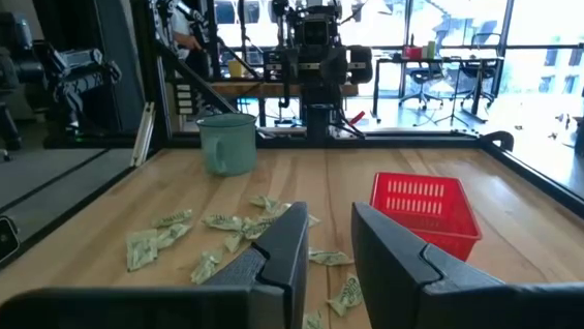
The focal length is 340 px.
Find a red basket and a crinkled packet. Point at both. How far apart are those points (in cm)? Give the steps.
Red basket: at (423, 201), depth ≈ 47.0 cm
Crinkled packet: at (143, 240), depth ≈ 41.2 cm
Difference across the image ≈ 36.7 cm
Depth difference = 47.0 − 41.2 = 5.8 cm
Straight-line distance = √(difference across the image² + depth difference²) = √(36.7² + 5.8²) = 37.2 cm
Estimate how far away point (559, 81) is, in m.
3.828
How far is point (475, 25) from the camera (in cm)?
393.6
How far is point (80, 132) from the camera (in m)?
0.807
